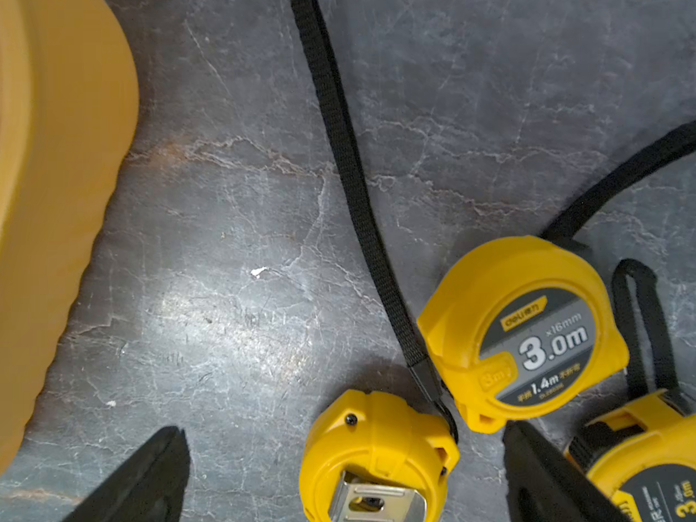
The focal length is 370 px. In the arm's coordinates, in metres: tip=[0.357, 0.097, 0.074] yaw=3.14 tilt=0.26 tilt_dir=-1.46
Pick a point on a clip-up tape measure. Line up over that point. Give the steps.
Clip-up tape measure: at (376, 492)
Going straight down, the gripper lands at: (348, 337)
Error right in the image ≈ 0.012 m
Error up in the image ≈ -0.045 m
Image right, in the arm's axes = (cos(yaw), sin(yaw)) = (cos(3.14), sin(3.14)) = (-1.000, 0.002)
Image up, in the arm's axes = (-sin(yaw), cos(yaw)) = (-0.002, -1.000)
Move = error right · image right + error up · image up = 0.012 · (-1.000, 0.002) + (-0.045) · (-0.002, -1.000) = (-0.012, 0.045) m
New position = tip + move = (0.357, 0.097) + (-0.012, 0.045) = (0.345, 0.142) m
Distance to move = √((-0.012)² + 0.045²) = 0.047 m
Already lined up (within 0.02 m)? 0.047 ≥ 0.02, so no
